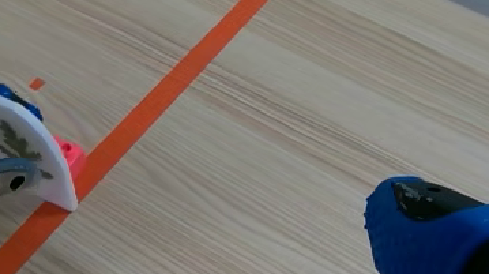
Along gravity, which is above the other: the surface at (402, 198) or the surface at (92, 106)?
The surface at (402, 198) is higher.
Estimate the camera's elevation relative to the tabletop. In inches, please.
The camera is at 12.3 in.
